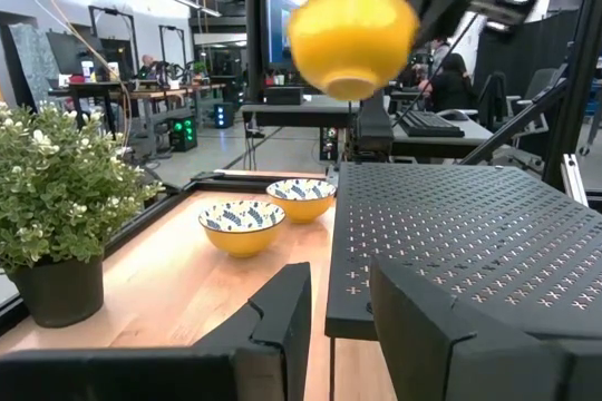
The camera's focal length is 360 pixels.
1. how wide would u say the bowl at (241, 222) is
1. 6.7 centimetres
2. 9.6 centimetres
2.
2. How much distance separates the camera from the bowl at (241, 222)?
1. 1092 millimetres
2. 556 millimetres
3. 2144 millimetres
2.
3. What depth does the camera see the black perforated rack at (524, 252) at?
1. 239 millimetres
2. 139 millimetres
1.
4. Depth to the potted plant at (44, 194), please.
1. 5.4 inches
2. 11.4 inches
2.
